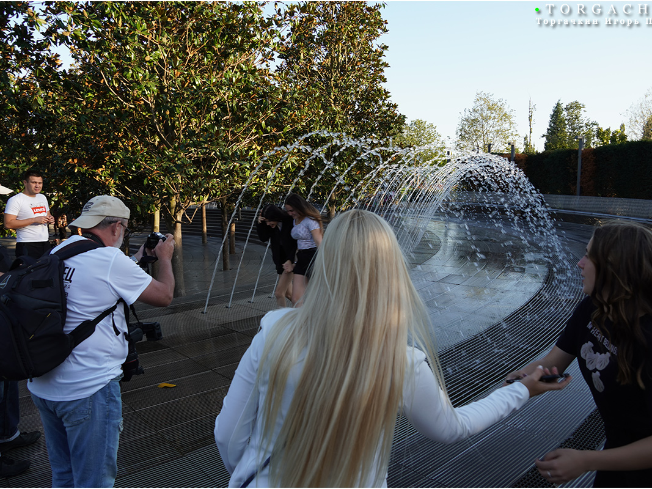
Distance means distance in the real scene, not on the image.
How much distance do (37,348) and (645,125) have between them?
5391cm

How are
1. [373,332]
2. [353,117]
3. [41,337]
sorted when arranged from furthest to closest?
[353,117], [41,337], [373,332]

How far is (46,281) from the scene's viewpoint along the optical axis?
2224 millimetres

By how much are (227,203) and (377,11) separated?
23.3ft

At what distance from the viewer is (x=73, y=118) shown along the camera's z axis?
8.07 meters

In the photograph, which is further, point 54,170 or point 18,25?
point 54,170

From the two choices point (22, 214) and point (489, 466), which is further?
point (22, 214)

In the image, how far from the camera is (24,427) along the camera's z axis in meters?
3.74

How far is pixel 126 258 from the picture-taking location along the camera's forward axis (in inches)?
93.9

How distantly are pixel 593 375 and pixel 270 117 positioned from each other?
8.07m

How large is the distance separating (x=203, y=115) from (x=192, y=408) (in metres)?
5.99

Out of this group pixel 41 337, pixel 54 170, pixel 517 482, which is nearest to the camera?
pixel 41 337

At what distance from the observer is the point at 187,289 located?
10.5 meters

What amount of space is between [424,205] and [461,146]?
3352 centimetres

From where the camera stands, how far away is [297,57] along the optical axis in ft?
42.4

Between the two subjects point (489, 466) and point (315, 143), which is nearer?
point (489, 466)

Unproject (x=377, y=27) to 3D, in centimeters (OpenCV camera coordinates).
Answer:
(149, -630, 1390)

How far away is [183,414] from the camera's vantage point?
3863 millimetres

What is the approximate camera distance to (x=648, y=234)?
71.9 inches

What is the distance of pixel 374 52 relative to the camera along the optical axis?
46.3 feet

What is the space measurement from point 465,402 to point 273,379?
2957 millimetres

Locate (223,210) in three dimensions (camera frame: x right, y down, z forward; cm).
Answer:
(-273, -90, 1290)

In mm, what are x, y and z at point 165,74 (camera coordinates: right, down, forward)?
(-2676, -2827, 8111)
